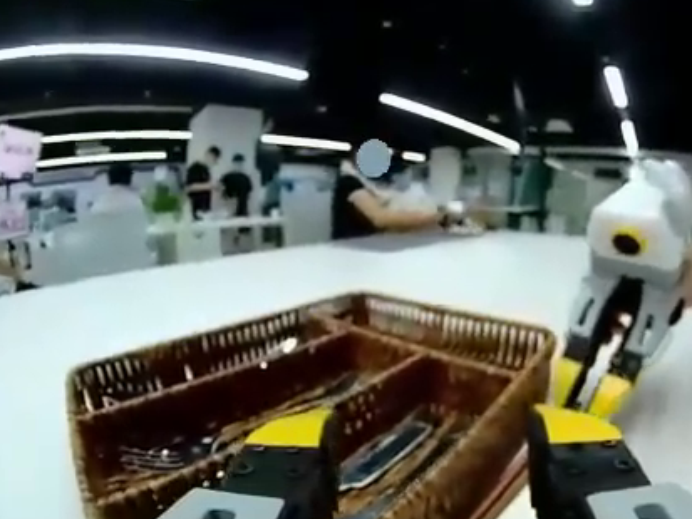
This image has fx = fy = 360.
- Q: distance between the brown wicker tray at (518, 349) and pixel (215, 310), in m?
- About 0.430 meters.
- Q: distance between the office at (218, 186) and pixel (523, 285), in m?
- About 3.579 meters.
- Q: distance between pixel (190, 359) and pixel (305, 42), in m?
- About 3.632 meters.
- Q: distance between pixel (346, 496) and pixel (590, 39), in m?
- About 3.733 meters.
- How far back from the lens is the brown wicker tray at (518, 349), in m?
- Approximately 0.292 meters.
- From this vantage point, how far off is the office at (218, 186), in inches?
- The office at (218, 186) sits about 143.2 inches away.
